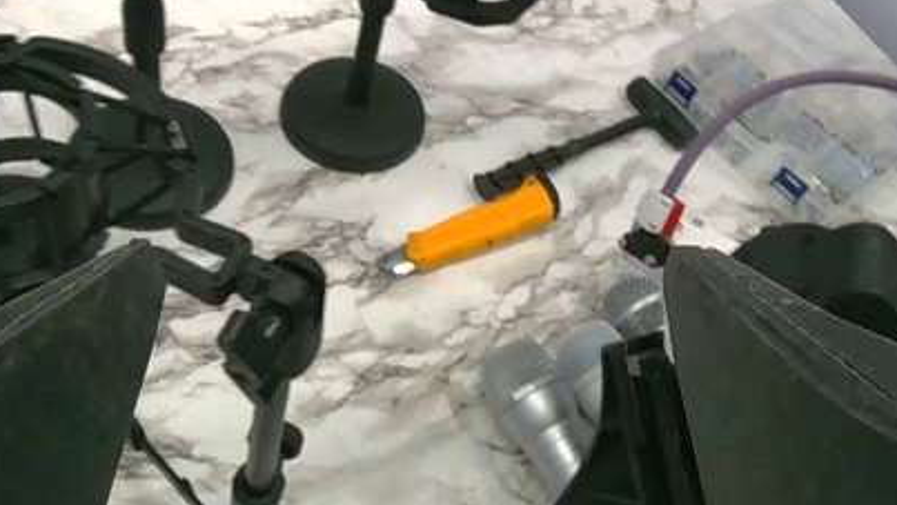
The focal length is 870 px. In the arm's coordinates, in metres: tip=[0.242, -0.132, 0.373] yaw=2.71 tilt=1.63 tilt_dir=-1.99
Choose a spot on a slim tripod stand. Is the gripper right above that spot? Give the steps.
Slim tripod stand: pixel (268, 341)
Going straight down, the gripper lands: below the picture
Error right in the picture ≈ -0.024 m
Error up in the picture ≈ 0.024 m
Picture right, in the arm's axes = (cos(yaw), sin(yaw)) = (cos(2.71), sin(2.71)) = (-0.908, 0.418)
Picture up, in the arm's axes = (-sin(yaw), cos(yaw)) = (-0.418, -0.908)
Move = error right · picture right + error up · picture up = -0.024 · (-0.908, 0.418) + 0.024 · (-0.418, -0.908) = (0.012, -0.032) m
Goal = tip + move = (0.242, -0.132) + (0.012, -0.032) = (0.254, -0.164) m
Distance to move = √(0.012² + (-0.032)²) = 0.034 m
Lined up (within 0.02 m)? 0.034 ≥ 0.02, so no
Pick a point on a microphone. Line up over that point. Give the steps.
Microphone: pixel (530, 401)
Going straight down, the gripper lands: below the picture
Error right in the picture ≈ 0.119 m
Error up in the picture ≈ 0.152 m
Picture right, in the arm's axes = (cos(yaw), sin(yaw)) = (cos(2.71), sin(2.71)) = (-0.908, 0.418)
Picture up, in the arm's axes = (-sin(yaw), cos(yaw)) = (-0.418, -0.908)
Move = error right · picture right + error up · picture up = 0.119 · (-0.908, 0.418) + 0.152 · (-0.418, -0.908) = (-0.172, -0.088) m
Goal = tip + move = (0.242, -0.132) + (-0.172, -0.088) = (0.070, -0.220) m
Distance to move = √((-0.172)² + (-0.088)²) = 0.193 m
Lined up already (within 0.02 m)? 0.193 ≥ 0.02, so no
